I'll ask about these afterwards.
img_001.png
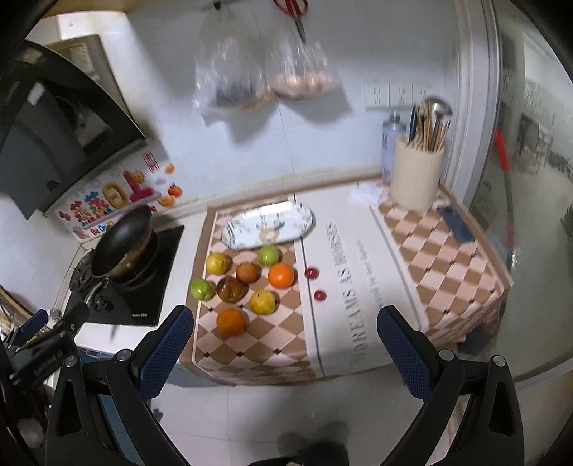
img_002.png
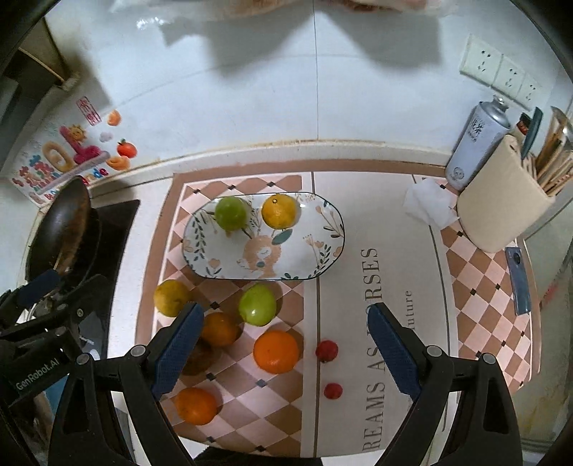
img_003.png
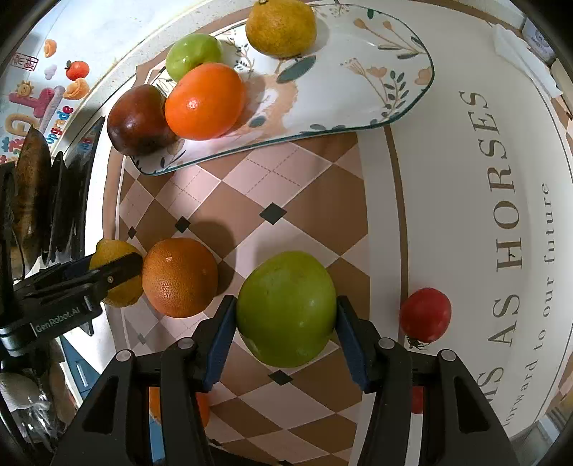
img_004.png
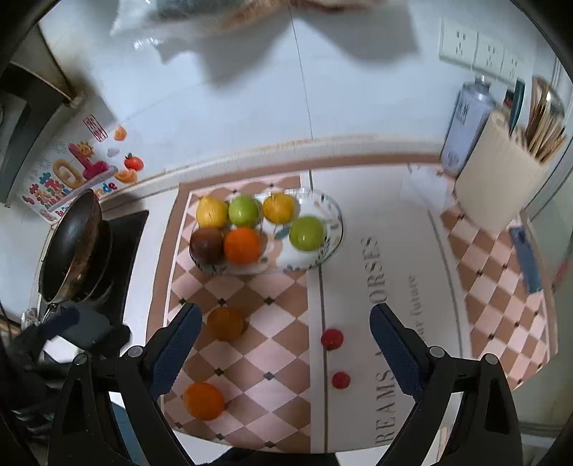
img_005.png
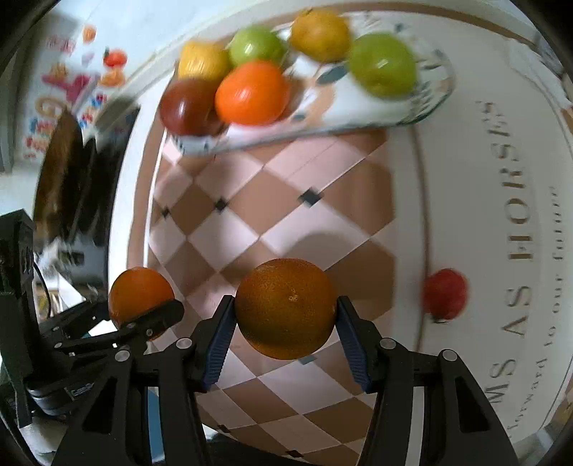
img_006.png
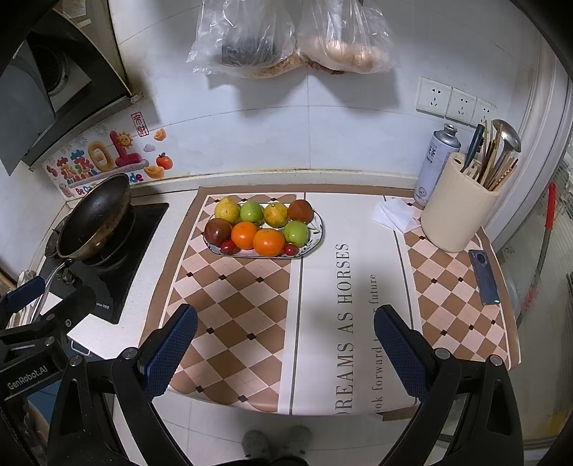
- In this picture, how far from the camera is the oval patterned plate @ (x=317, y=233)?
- Around 48.2 cm.
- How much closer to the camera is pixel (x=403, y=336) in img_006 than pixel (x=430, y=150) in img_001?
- 38.0 cm.
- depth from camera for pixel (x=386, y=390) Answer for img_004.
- Around 24.2 cm.
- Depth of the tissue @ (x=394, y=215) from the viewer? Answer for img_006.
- Around 50.0 cm.
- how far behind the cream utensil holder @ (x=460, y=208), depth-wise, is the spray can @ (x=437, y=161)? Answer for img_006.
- Around 6.8 cm.
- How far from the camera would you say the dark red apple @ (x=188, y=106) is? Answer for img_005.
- Around 14.3 cm.
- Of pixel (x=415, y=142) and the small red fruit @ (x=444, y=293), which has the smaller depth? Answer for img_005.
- The small red fruit @ (x=444, y=293).
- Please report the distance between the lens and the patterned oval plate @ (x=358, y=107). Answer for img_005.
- Around 14.1 cm.
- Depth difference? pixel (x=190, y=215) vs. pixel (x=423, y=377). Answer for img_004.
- Around 40.7 cm.
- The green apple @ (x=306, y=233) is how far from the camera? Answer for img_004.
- Around 32.5 cm.
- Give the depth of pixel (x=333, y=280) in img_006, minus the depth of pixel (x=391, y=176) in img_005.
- 29.8 cm.
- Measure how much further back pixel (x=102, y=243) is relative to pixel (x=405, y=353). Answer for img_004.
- Around 31.4 cm.
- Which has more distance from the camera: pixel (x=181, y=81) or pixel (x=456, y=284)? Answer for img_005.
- Pixel (x=181, y=81).
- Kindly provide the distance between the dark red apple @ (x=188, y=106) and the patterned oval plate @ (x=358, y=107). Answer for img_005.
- Around 13.6 cm.
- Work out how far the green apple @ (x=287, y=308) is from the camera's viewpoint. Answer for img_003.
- Around 9.0 cm.
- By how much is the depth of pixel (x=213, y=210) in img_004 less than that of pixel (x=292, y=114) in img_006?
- 9.2 cm.
